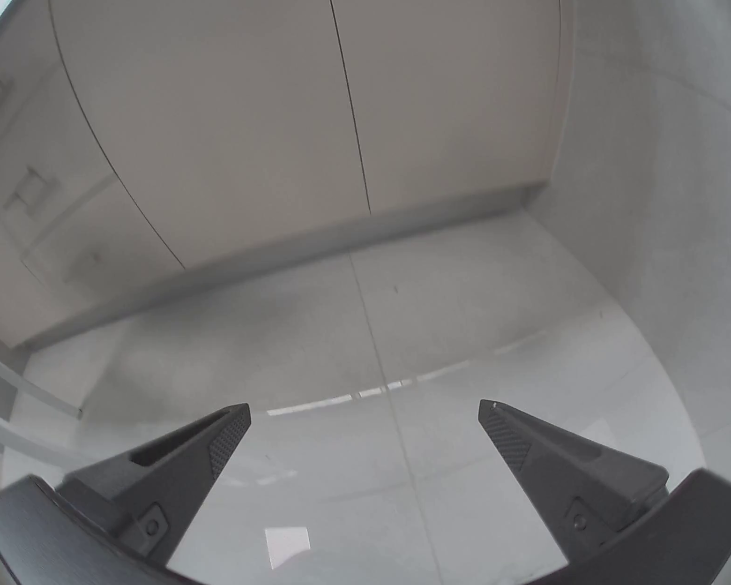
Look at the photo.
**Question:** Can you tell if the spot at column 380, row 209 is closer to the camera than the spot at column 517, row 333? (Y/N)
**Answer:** N

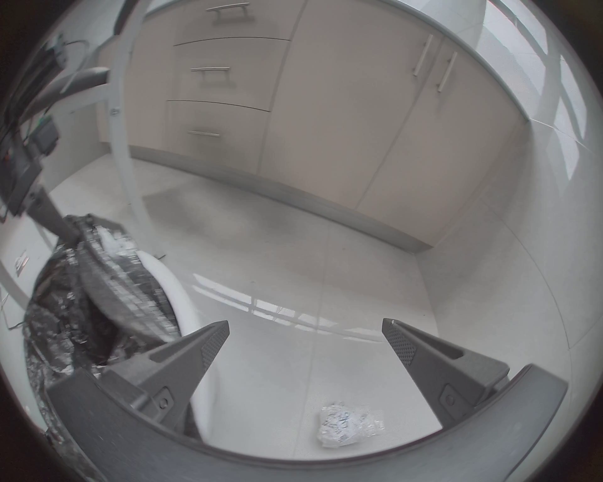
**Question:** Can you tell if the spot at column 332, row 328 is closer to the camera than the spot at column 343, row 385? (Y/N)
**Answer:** N

